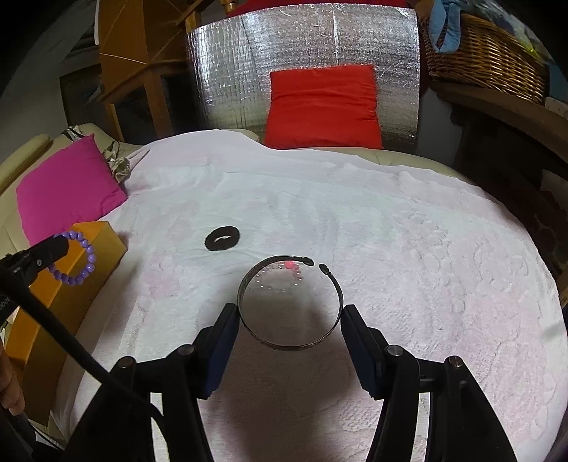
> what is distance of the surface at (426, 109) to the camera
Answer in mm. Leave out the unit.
622
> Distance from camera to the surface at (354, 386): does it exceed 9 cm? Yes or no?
Yes.
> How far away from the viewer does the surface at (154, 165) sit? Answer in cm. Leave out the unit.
54.0
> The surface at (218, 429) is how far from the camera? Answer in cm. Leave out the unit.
12.0
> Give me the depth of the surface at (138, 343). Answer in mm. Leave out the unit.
175
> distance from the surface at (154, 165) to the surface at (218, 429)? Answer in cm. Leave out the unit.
67.7
